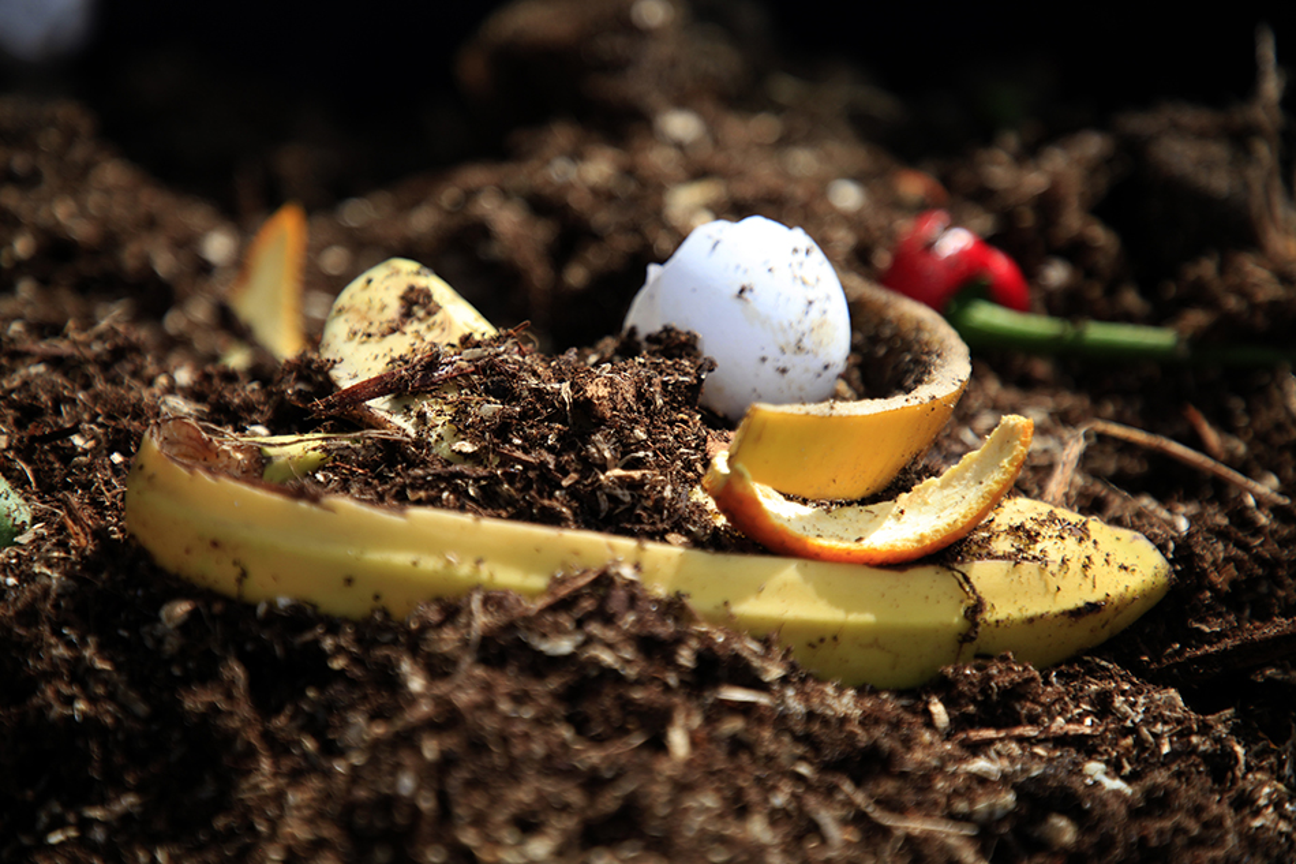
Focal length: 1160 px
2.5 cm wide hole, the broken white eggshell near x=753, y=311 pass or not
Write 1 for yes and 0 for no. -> 0
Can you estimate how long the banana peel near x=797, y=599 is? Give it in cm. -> Approx. 16.7 cm
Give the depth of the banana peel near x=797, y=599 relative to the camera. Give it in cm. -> Approx. 19.0 cm
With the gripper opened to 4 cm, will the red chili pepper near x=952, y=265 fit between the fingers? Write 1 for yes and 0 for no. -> 1
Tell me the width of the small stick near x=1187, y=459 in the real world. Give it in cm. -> Approx. 0.3 cm
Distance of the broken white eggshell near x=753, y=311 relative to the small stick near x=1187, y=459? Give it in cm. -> Approx. 11.0 cm
